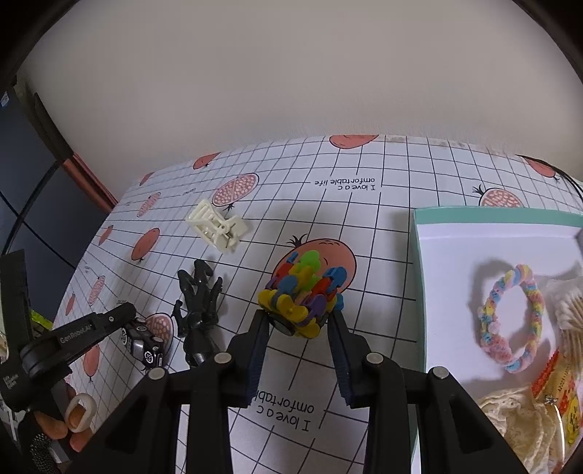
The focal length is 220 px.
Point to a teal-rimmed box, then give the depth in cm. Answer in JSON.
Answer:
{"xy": [419, 277], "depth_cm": 12.2}

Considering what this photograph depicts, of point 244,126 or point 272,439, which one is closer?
point 272,439

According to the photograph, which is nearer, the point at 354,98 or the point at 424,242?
the point at 424,242

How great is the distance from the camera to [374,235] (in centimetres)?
17.8

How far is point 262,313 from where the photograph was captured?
107 mm

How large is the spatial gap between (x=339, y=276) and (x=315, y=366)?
65mm

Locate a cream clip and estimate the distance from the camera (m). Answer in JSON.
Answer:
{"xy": [218, 229], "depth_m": 0.191}

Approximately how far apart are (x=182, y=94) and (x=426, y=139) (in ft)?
1.591

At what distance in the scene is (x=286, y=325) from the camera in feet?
0.353

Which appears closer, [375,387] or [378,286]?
[375,387]

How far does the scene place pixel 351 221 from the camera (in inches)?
7.63

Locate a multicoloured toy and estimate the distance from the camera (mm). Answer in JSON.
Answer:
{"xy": [301, 291], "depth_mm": 109}

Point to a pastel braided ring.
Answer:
(510, 317)

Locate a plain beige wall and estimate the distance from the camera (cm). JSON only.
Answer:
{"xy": [292, 80], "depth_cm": 27.7}

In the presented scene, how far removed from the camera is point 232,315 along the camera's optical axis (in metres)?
0.180

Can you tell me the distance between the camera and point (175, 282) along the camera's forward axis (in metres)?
0.228

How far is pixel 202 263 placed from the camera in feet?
0.642

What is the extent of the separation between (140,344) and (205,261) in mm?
113

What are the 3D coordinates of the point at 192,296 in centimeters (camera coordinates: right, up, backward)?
(-9.1, -3.5, -18.2)

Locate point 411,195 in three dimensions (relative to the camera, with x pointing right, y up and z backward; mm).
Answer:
(111, 59, -188)

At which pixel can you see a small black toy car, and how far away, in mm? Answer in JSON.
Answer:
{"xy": [142, 344], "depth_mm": 153}

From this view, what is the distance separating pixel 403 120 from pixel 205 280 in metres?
0.342

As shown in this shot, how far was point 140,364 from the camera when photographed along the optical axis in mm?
179
